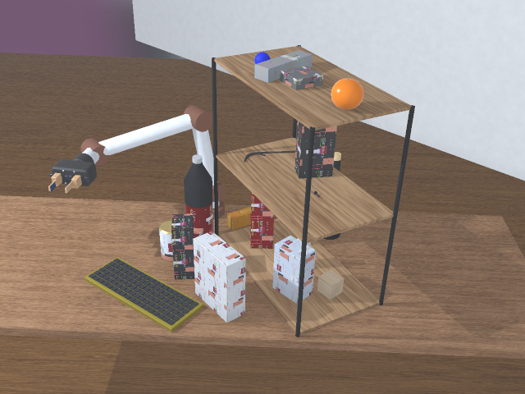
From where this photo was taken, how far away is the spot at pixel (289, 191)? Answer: Roughly 1.69 m.
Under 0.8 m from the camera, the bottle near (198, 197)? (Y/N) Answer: N.
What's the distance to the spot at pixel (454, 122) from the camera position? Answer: Roughly 4.46 m.
